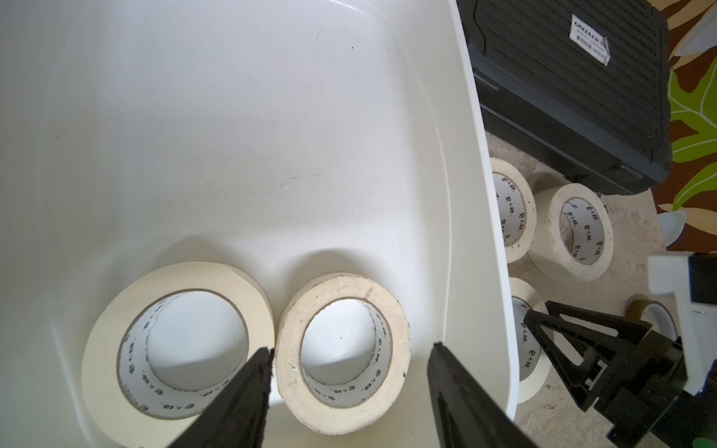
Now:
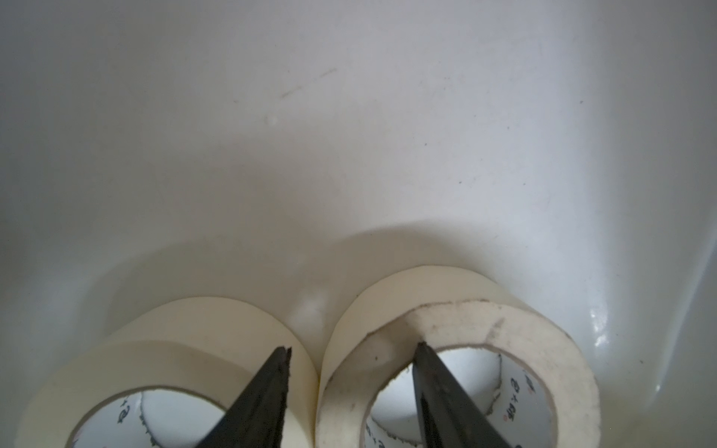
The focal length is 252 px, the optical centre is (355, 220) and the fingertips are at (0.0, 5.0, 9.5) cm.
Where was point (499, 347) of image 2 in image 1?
[369, 301]
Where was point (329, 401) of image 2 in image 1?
[290, 316]
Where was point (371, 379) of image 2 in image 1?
[312, 307]
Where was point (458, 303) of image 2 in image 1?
[355, 277]
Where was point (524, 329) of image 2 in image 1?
[380, 294]
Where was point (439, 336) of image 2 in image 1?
[345, 291]
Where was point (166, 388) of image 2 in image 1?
[202, 290]
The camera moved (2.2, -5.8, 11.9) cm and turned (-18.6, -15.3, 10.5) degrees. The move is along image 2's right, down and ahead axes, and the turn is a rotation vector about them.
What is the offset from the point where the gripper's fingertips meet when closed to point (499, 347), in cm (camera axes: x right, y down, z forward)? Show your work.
Match in image 1: (369, 301)
Lens distortion: small
Corrected for the turn = (369, 301) rotated by (18.6, 15.3, -10.5) degrees = (445, 208)
Disparity in y = 208 - 347 = -139 px
Pixels from centre = 208 - 220 = -12 px
Depth = (focal length · move down - pixels from centre · move ahead) / disparity = (252 · (-5.8) - (-12) · 11.9) / (-139) = (-1461.6 - (-142.8)) / (-139) = -1318.8 / (-139) = 9.5 cm
Right of the camera ≈ 5.5 cm
Down from the camera ≈ 4.5 cm
Offset = (right, down, depth) - fingertips = (5.5, 4.5, 9.5) - (0.0, 5.0, 9.5) = (5.5, -0.5, 0.0) cm
Is that point where the fingertips would close? no
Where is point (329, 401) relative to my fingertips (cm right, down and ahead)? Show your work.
Match in image 1: (290, 316)
Lens distortion: small
Corrected for the turn = (290, 316) rotated by (18.6, 15.3, -10.5) degrees = (371, 232)
Disparity in y = 232 - 401 = -169 px
Pixels from centre = 232 - 220 = 12 px
Depth = (focal length · move down - pixels from centre · move ahead) / disparity = (252 · (-5.8) - 12 · 11.9) / (-169) = (-1461.6 - 142.8) / (-169) = -1604.4 / (-169) = 9.5 cm
Right of the camera ≈ -1.0 cm
Down from the camera ≈ 6.4 cm
Offset = (right, down, depth) - fingertips = (-1.0, 6.4, 9.5) - (0.0, 5.0, 9.5) = (-1.0, 1.4, 0.0) cm
Is that point where the fingertips would close? maybe
